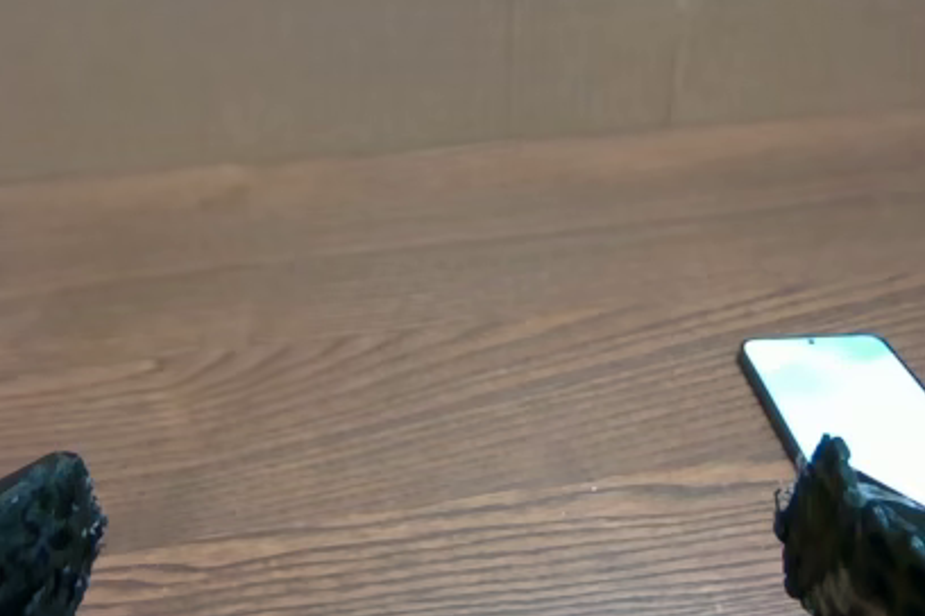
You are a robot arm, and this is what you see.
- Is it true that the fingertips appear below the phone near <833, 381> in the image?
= yes
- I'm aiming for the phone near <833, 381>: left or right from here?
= right
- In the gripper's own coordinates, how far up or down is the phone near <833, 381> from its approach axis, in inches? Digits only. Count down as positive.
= 5.7
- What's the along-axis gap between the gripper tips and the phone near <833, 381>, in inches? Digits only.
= 8.4
